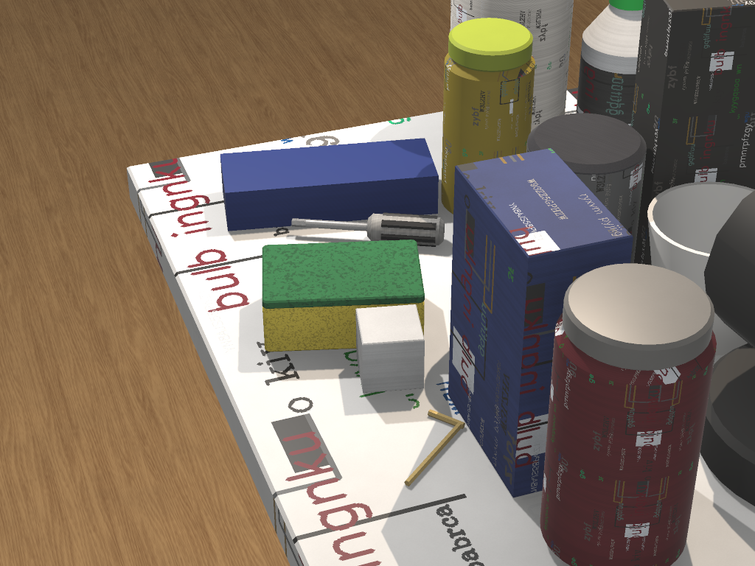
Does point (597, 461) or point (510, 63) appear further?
point (510, 63)

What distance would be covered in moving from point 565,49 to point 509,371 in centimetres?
36.8

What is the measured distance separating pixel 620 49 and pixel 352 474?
1.316 feet

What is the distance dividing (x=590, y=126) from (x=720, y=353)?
163mm

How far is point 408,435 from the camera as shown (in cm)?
86.9

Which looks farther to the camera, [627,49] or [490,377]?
[627,49]

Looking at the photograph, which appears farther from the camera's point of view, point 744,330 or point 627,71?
point 627,71

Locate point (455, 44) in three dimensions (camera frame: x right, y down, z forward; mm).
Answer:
(51, -158, 992)

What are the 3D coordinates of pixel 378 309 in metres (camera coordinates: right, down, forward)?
(0.001, 0.016, 0.910)

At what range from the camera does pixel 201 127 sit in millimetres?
2527

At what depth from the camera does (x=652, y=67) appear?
92.8 cm

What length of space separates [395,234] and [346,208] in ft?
0.16

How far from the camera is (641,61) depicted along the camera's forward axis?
0.95 meters

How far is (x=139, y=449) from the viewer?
1.85 metres

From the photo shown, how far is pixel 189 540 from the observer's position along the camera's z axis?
171.4 cm

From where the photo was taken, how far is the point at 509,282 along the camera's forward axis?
30.17 inches

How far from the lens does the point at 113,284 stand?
7.023ft
